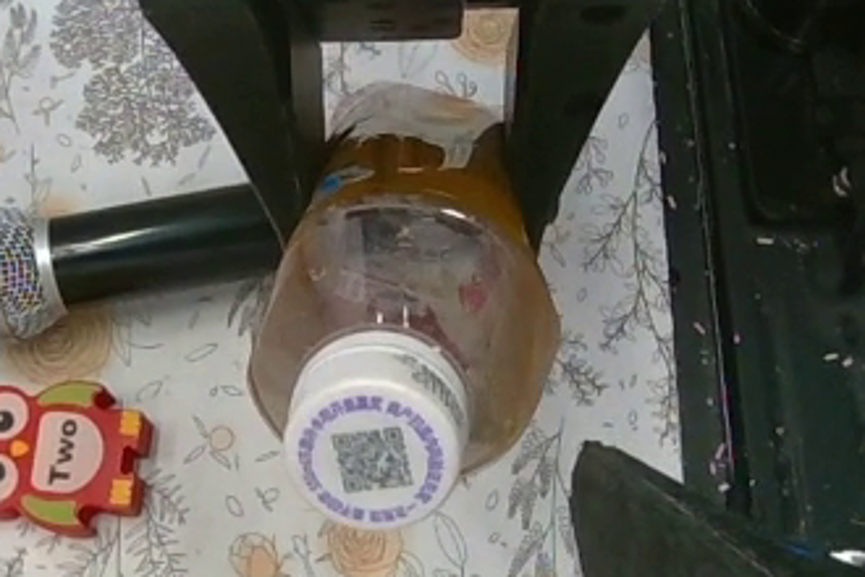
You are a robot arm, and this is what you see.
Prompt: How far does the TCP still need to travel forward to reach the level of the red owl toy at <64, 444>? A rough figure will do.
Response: 13 cm

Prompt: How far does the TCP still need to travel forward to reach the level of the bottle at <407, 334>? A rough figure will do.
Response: 3 cm

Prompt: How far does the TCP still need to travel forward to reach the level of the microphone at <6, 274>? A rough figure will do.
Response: 17 cm

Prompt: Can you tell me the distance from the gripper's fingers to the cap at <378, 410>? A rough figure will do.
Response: 2 cm

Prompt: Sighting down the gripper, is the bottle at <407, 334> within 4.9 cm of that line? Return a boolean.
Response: True

